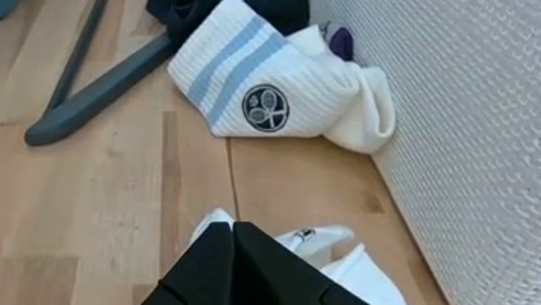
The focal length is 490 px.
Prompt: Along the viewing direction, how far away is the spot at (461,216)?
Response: 237 mm.

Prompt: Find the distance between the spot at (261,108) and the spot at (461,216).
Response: 145 mm.

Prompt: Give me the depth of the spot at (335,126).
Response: 328 mm.

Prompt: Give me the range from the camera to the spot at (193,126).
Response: 357 mm.

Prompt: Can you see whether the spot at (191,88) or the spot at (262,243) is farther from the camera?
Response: The spot at (191,88).

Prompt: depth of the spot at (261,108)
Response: 333 mm.

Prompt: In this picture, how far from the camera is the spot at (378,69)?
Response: 309 mm.

